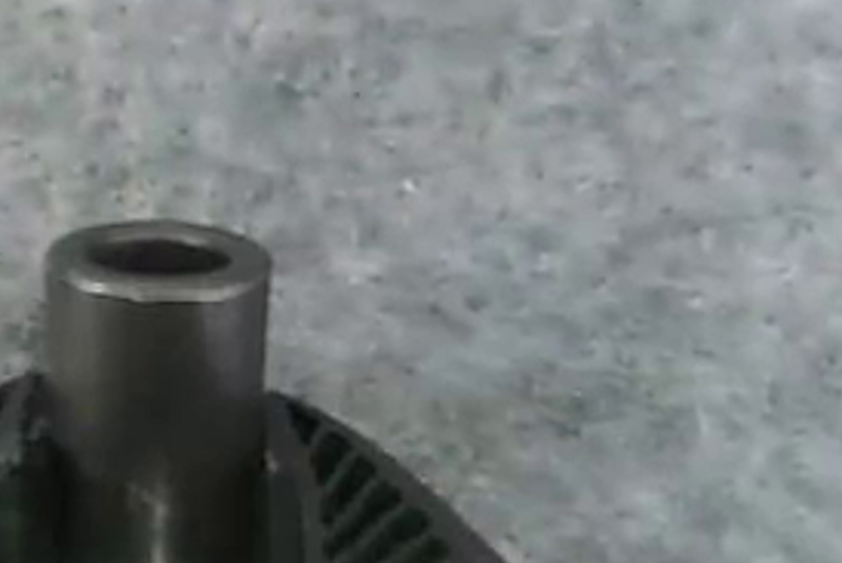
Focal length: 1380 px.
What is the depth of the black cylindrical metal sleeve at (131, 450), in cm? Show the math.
Real span ≈ 1.7 cm
Edge pixels: (59, 448), (259, 455)
Span in the image = √((259 − 59)² + (455 − 448)²) = 200 px
Distance from the camera = focal length × real span / span in the image = 1380 × 1.7 / 200 = 11.7 cm
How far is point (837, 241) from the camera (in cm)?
13.9
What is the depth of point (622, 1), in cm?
14.1
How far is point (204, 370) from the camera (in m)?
0.116
